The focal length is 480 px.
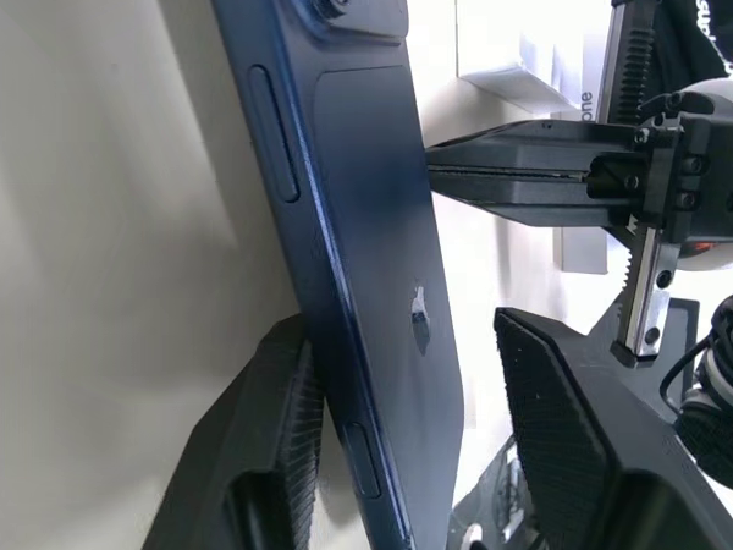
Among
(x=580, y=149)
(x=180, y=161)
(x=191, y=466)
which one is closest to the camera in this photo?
(x=191, y=466)

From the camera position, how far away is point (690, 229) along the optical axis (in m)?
0.14

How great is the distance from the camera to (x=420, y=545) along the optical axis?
0.317 ft

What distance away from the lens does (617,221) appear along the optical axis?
0.15 meters

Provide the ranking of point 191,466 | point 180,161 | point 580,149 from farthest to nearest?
point 580,149 > point 180,161 > point 191,466

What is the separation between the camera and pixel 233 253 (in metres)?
0.09

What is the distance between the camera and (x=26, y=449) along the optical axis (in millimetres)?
70

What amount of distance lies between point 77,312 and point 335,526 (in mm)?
83

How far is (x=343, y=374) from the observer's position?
0.08 meters

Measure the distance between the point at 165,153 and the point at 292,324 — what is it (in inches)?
1.47

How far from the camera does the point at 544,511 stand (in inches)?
2.90

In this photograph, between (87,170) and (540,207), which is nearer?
(87,170)

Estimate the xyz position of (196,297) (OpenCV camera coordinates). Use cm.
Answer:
(-3.1, 0.4, 8.8)

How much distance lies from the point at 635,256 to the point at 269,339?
12.4 cm

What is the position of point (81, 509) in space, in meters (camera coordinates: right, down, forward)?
(-0.046, 0.038, 0.077)

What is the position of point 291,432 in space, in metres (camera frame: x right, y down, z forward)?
(-0.010, 0.022, 0.066)

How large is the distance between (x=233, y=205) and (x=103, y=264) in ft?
0.09

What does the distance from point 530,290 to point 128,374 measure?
8.59 inches

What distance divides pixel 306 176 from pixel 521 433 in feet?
0.19

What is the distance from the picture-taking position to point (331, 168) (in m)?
0.08

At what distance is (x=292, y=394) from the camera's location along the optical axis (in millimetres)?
71

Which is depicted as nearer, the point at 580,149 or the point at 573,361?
the point at 573,361

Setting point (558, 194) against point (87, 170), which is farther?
point (558, 194)
